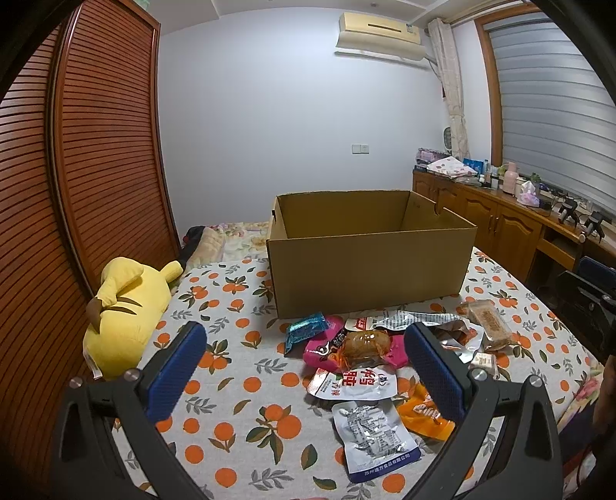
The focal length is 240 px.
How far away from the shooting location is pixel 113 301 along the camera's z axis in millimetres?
423

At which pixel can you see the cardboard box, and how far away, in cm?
(366, 269), 29.7 cm

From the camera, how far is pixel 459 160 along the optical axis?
1.700 meters

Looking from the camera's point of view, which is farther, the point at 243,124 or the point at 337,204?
the point at 243,124

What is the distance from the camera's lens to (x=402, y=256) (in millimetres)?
291

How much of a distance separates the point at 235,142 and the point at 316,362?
6.827 feet

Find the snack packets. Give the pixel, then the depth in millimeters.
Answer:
(370, 358), 233 millimeters

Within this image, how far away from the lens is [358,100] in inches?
71.31

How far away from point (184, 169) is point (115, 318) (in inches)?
75.87

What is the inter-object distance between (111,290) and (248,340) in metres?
0.435

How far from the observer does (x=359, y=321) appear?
0.287 m

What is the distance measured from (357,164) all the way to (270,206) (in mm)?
916

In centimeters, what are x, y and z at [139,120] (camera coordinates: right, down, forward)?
(-78.5, -63.4, 76.9)

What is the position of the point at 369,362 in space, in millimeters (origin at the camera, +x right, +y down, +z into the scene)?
(67, 115, 231)

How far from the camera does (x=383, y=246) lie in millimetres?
281

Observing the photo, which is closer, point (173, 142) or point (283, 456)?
point (283, 456)

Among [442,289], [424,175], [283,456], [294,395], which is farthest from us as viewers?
[424,175]

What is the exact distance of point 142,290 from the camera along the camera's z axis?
51.9 centimetres

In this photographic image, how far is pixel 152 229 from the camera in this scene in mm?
957
